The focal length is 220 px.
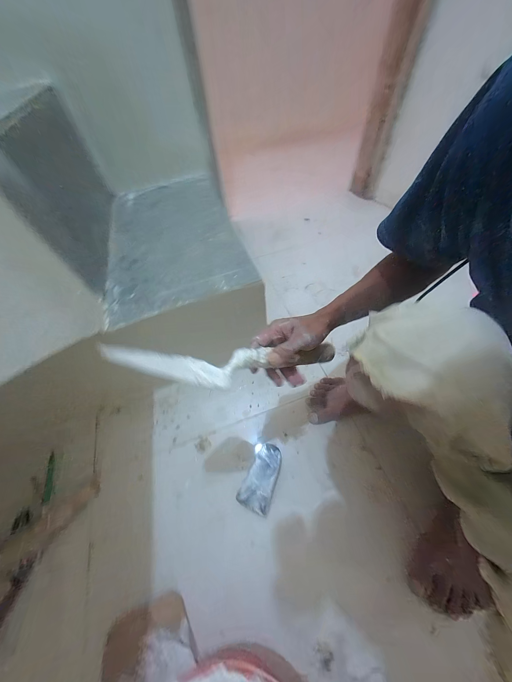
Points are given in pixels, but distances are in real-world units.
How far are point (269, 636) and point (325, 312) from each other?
0.530 meters

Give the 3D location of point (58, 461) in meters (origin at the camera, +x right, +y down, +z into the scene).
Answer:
(-0.467, 0.285, 0.524)

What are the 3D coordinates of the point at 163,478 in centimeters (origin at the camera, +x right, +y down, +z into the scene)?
(-20.6, 30.4, 49.1)

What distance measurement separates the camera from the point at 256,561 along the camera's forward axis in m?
0.408

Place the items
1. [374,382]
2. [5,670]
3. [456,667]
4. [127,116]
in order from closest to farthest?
1. [374,382]
2. [456,667]
3. [5,670]
4. [127,116]

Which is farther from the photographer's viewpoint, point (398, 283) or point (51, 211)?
point (51, 211)

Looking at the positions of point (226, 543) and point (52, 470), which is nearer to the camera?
point (226, 543)

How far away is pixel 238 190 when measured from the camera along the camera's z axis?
53.89 inches

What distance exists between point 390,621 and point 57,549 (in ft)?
2.008

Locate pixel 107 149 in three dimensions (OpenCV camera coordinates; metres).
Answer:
(-0.538, -0.691, 0.800)

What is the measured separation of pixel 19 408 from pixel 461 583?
930 millimetres

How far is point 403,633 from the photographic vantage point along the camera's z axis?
0.351 metres

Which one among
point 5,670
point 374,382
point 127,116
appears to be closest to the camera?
point 374,382

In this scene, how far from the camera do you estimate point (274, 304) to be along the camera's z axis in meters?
0.741

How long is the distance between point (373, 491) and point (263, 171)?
1.551 metres

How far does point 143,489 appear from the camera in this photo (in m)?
0.484

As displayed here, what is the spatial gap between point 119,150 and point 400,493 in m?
1.355

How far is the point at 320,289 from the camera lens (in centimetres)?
78.4

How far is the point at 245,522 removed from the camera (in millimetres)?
437

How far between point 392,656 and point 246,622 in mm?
227

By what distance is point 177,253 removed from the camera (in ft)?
1.739

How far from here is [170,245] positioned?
0.544m

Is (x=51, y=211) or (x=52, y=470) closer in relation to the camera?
(x=51, y=211)
